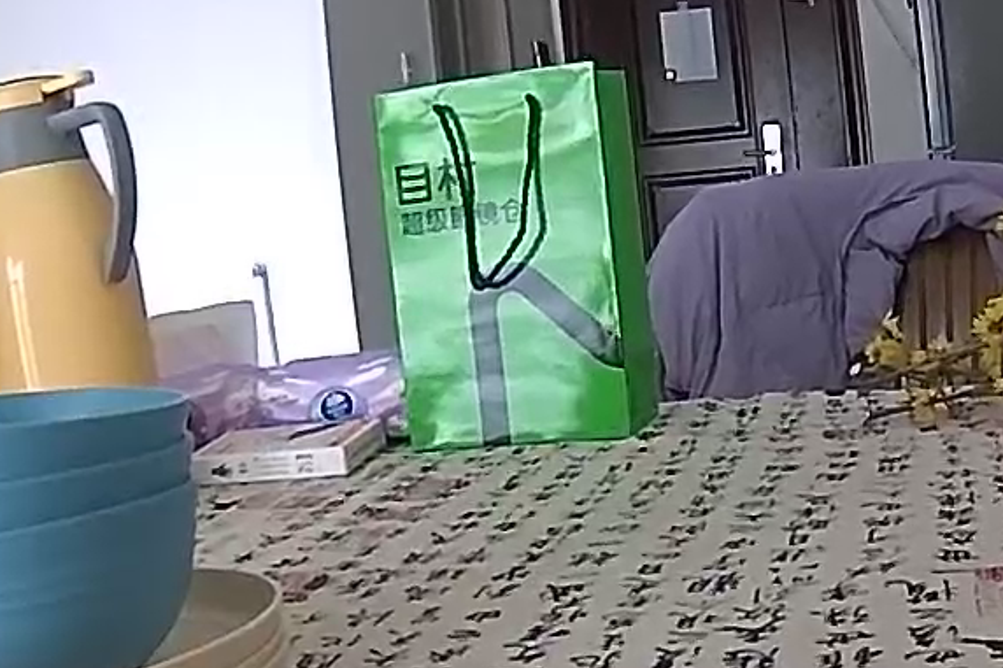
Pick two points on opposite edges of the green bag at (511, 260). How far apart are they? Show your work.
Real span ~ 19.1 cm
Edges: (391, 274), (642, 245)
Apparent span = sqrt((642 - 391)**2 + (274 - 245)**2) = 253 px
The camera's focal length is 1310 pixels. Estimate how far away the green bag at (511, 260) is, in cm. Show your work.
Distance from the camera = focal length * real span / apparent span = 1310 * 19.1 / 253 = 98.9 cm
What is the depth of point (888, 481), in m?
0.748
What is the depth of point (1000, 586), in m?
0.540
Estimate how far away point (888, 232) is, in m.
1.546
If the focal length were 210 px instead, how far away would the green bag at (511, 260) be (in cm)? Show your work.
Distance from the camera = focal length * real span / apparent span = 210 * 19.1 / 253 = 15.9 cm
